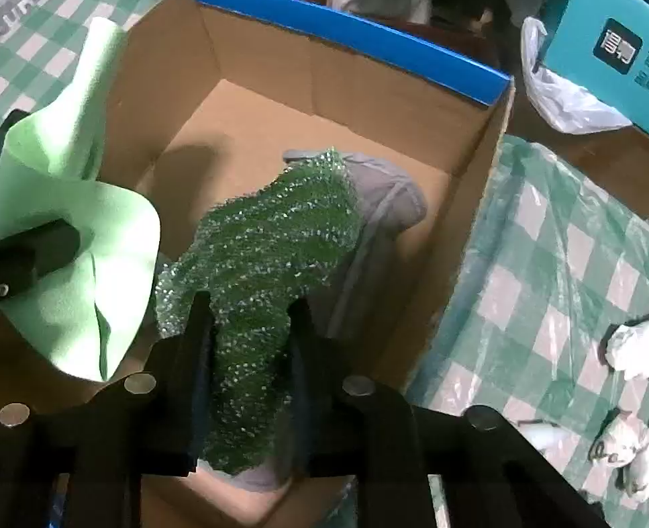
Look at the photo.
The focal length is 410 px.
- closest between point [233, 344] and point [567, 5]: point [233, 344]
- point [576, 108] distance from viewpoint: 38.8 centimeters
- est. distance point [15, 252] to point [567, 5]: 50.2 centimeters
